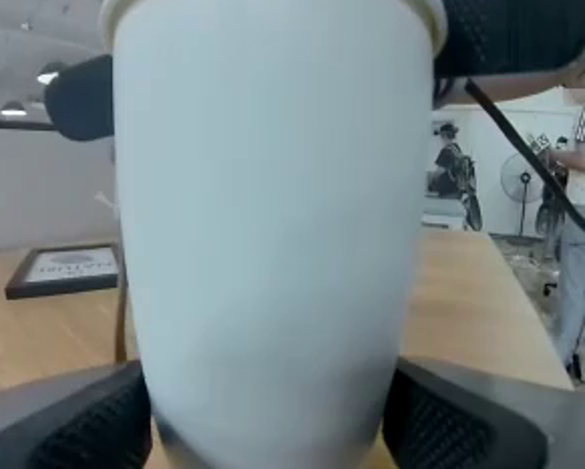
Q1. Check whether the camera can see a white bottle. (yes/no)
A1. yes

